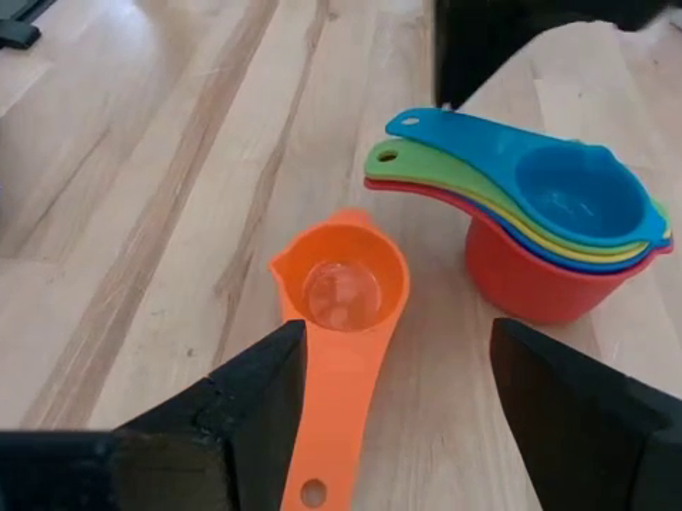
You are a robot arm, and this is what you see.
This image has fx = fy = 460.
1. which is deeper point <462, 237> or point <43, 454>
point <462, 237>
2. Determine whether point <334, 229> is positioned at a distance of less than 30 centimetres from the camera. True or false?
true
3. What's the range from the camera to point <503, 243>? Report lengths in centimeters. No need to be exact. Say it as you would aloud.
twenty-one centimetres
